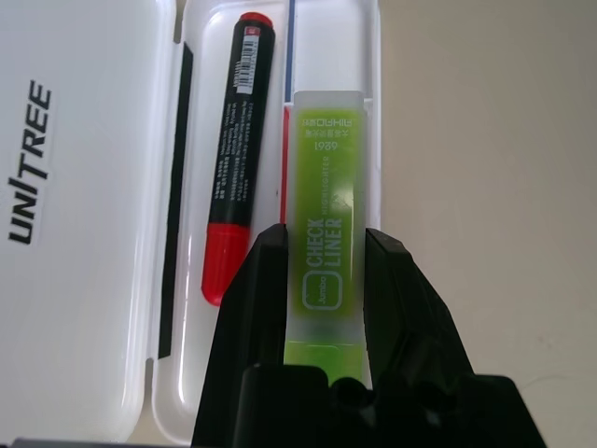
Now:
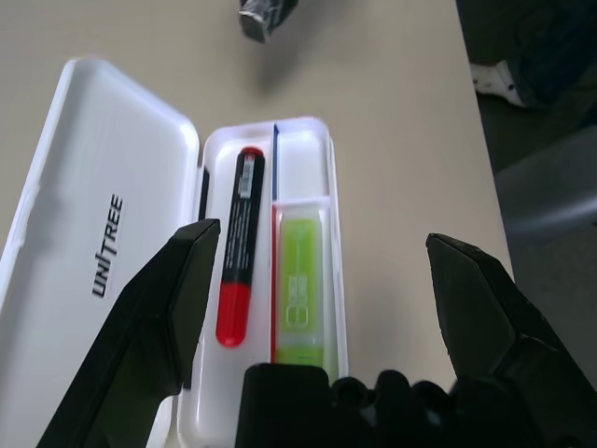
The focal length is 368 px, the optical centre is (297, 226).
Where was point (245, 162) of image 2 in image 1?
[246, 38]
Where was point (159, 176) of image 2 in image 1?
[114, 54]
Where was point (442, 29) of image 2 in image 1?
out of view
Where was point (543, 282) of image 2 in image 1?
hidden
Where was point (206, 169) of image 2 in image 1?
[188, 46]
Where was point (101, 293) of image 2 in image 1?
[25, 238]
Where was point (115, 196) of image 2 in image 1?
[36, 84]
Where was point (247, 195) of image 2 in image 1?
[248, 91]
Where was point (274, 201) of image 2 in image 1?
[287, 100]
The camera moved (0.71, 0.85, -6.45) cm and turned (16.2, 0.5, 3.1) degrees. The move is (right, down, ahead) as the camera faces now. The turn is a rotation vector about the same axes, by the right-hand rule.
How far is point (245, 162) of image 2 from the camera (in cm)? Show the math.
Match in image 1: (246, 38)
Lens distortion: small
Without the rotation = (246, 38) rotated by (-16.2, -0.5, -3.1) degrees = (241, 158)
Parallax in x = 241 - 245 = -4 px, too small to triangulate
Depth ~ 23.1 cm
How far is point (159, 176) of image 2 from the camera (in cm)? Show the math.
Match in image 1: (114, 54)
Lens distortion: small
Without the rotation = (114, 54) rotated by (-16.2, -0.5, -3.1) degrees = (119, 177)
Parallax in x = 119 - 159 = -40 px
Pixels from centre = 119 - 297 = -178 px
Depth = (focal length * move right - pixels from centre * move ahead) / parallax = (368 * 0.71 - (-178) * (-6.45)) / (-40) = (261.28 - 1148.1) / (-40) = -886.82 / (-40) = 22.2 cm
